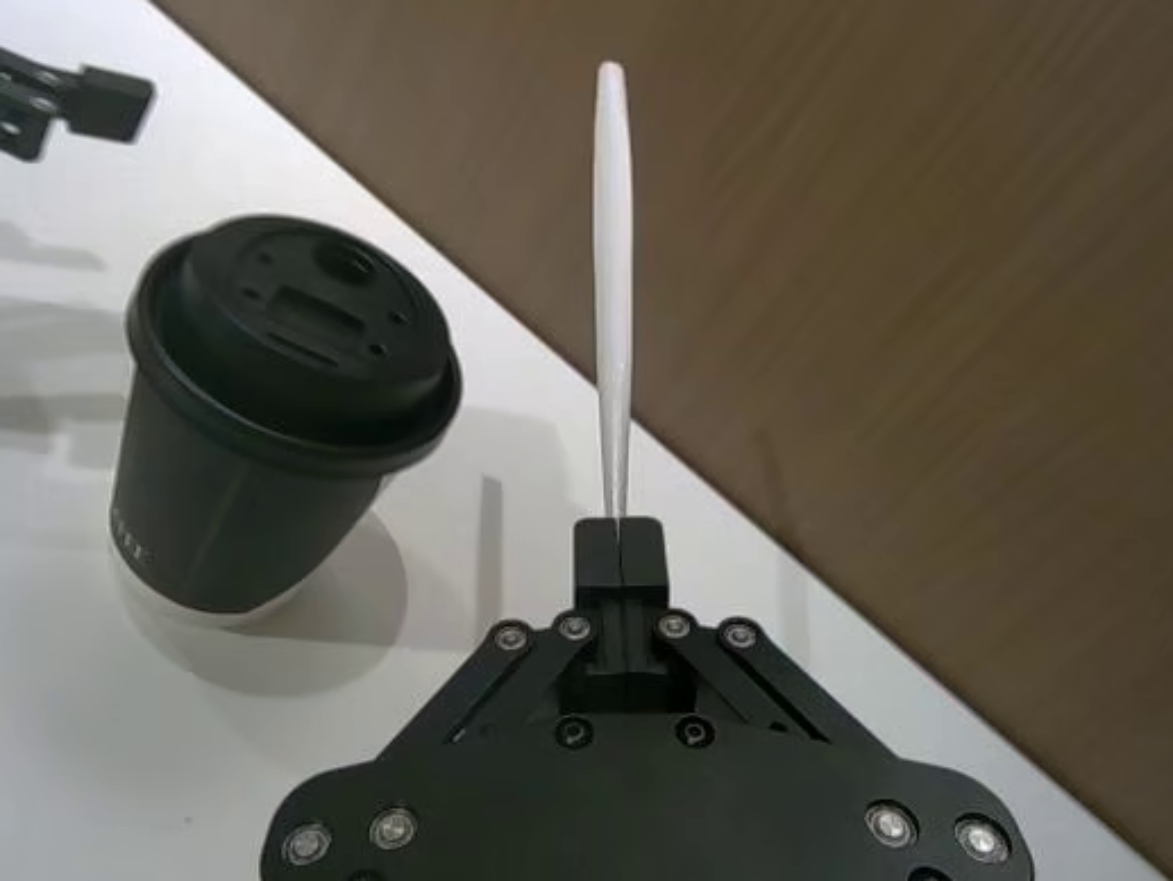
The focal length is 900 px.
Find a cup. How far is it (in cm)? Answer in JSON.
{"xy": [296, 380], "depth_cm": 21.3}
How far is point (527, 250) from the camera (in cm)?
49.1
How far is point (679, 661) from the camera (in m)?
0.142
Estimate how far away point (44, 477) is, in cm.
28.0
